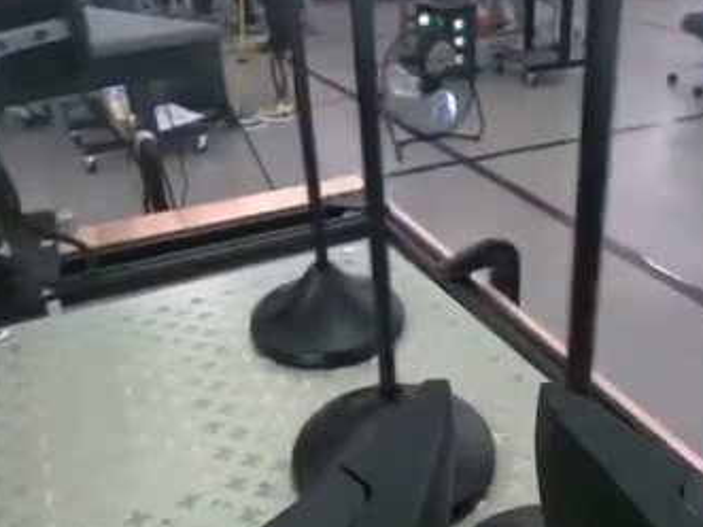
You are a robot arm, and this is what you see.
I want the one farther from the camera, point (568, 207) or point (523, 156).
point (523, 156)
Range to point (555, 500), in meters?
0.09 m
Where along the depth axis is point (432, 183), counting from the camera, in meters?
3.16 m
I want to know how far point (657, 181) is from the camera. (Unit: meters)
2.92 m
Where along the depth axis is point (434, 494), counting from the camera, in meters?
0.08 m
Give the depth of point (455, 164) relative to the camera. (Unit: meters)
3.38 m
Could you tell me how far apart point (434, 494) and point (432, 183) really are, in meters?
3.13 m
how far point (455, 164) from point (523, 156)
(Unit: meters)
0.35 m
